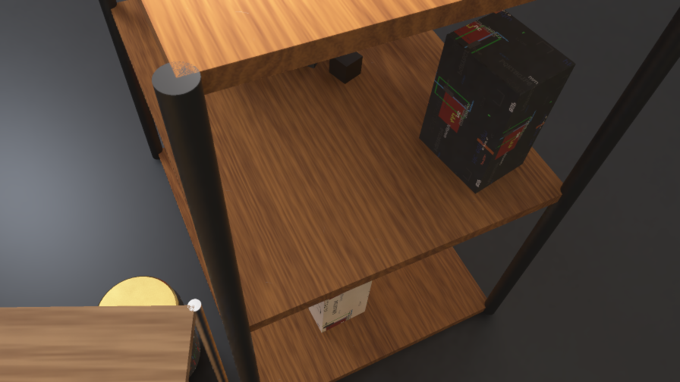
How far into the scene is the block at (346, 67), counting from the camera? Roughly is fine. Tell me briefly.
The depth is 54cm.
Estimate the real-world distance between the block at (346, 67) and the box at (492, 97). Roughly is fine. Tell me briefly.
Estimated: 17cm.
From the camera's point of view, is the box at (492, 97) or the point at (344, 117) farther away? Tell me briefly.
I'd go with the point at (344, 117).
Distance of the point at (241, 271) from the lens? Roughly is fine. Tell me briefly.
It's 43cm away.
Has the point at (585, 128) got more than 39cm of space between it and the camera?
yes
